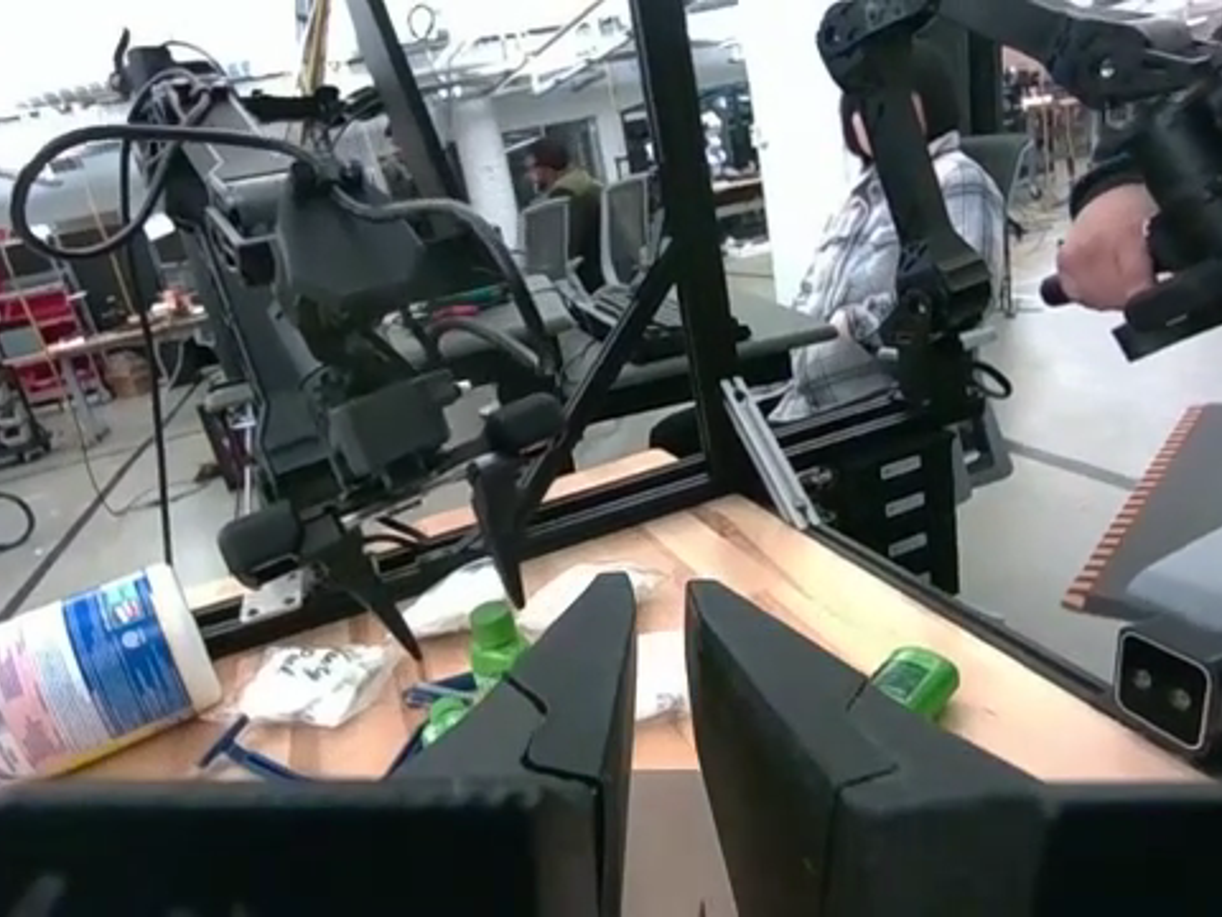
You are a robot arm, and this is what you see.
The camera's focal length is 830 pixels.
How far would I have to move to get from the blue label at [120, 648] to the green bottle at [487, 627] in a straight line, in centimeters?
26.5
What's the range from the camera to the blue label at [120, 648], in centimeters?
52.2
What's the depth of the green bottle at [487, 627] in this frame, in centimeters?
42.7
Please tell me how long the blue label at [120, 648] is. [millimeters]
93
